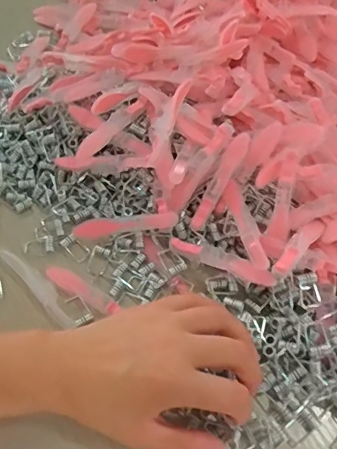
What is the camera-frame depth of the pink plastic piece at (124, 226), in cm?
37.3
